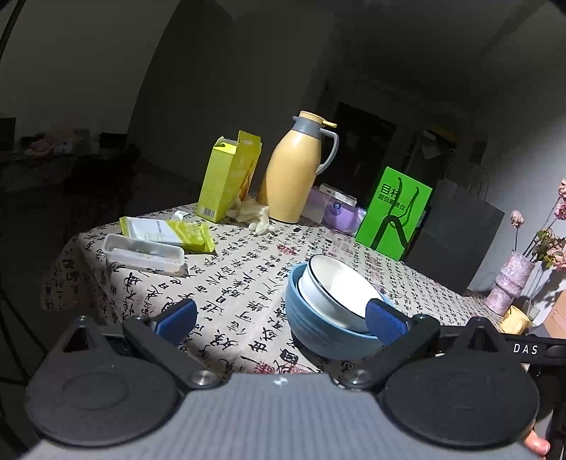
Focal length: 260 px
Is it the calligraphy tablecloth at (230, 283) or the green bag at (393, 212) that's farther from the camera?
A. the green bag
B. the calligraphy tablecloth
A.

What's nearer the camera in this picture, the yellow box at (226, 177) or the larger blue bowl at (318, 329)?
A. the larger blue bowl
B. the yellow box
A.

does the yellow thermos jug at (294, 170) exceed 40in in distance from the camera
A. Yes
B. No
B.

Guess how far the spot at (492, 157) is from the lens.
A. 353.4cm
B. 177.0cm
B.

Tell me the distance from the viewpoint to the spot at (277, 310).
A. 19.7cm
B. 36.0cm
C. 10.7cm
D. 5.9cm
B.

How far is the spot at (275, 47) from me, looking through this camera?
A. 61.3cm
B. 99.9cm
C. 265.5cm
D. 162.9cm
C.

